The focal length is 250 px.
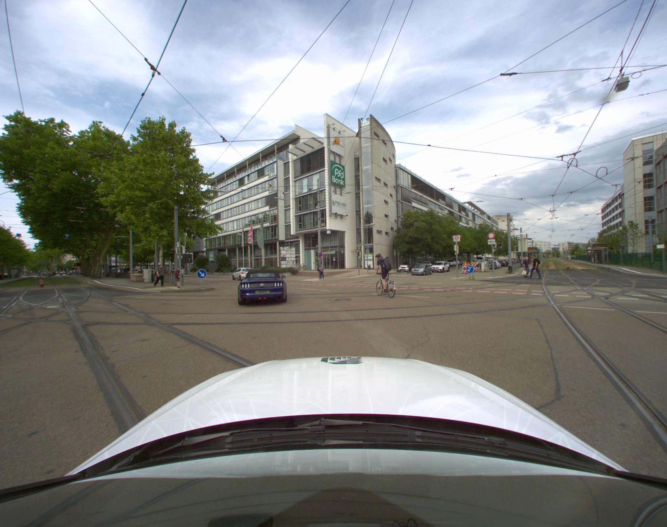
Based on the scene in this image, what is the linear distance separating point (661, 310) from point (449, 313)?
556cm

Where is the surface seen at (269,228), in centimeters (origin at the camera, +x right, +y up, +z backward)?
(-1405, 675, -5116)

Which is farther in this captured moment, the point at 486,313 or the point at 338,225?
the point at 338,225

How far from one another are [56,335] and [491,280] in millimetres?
21988

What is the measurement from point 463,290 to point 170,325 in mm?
12543

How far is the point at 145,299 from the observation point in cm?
1301

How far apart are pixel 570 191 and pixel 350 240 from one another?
101 ft

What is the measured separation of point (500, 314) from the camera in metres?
6.94

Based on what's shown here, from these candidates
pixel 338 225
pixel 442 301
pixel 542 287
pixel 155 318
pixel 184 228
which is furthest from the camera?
pixel 338 225

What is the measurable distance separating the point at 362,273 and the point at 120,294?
26082 millimetres

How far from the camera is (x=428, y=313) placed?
24.1ft

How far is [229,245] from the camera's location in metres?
63.0

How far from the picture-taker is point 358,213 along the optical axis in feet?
146

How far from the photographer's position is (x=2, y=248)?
150ft

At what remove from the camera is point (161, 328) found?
20.9 feet

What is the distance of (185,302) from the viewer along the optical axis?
11.2 meters

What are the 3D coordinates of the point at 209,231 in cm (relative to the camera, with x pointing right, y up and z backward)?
(-1277, 302, -2470)

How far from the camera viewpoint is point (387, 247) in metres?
43.7

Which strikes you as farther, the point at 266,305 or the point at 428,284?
the point at 428,284

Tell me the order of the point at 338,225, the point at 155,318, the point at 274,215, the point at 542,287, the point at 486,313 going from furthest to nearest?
the point at 274,215
the point at 338,225
the point at 542,287
the point at 155,318
the point at 486,313

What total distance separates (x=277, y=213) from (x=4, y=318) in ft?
140

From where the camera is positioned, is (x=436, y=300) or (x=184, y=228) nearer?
(x=436, y=300)

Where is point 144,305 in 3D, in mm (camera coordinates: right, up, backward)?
(-8316, -1831, -10731)
